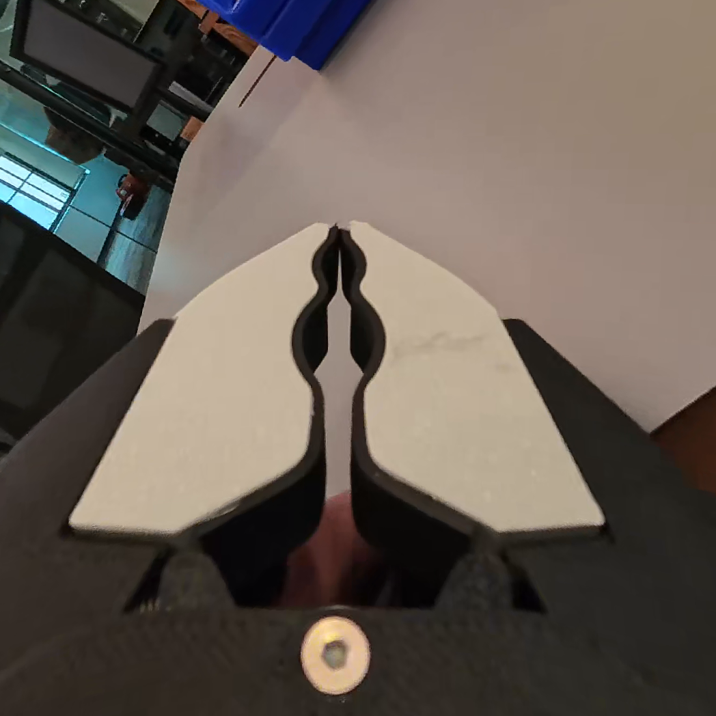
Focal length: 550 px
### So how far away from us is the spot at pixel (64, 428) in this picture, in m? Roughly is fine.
about 0.08 m

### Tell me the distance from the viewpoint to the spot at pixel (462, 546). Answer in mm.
about 69 mm

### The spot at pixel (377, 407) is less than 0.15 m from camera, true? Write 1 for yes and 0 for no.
1

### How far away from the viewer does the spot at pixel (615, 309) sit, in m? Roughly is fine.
about 0.12 m

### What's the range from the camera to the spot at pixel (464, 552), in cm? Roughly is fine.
about 7 cm

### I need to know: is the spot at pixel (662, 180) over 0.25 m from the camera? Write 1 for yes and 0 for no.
0

